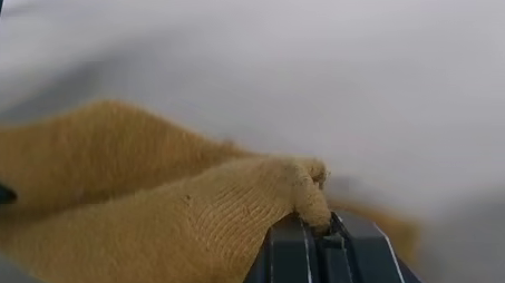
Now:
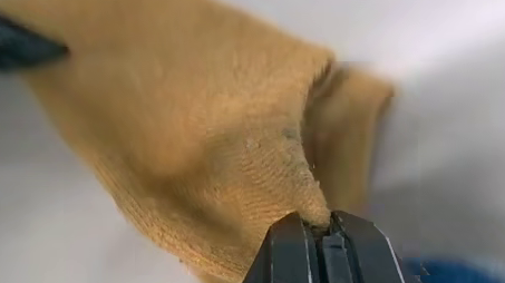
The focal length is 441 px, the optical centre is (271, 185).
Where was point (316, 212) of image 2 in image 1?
moved
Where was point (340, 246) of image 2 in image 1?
on the gripper
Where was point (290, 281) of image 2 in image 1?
on the gripper
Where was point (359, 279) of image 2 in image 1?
on the gripper
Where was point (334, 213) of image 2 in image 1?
on the gripper
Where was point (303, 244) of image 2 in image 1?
on the gripper
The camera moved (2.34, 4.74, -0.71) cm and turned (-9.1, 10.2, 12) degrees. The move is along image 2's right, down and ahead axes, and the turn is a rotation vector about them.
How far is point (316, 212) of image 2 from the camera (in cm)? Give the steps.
In image 1: it moved, so can't triangulate
Depth by eye ≈ 8.9 cm
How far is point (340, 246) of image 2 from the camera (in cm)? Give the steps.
In image 1: it moves with the camera, so can't triangulate
Depth by eye ≈ 7.5 cm
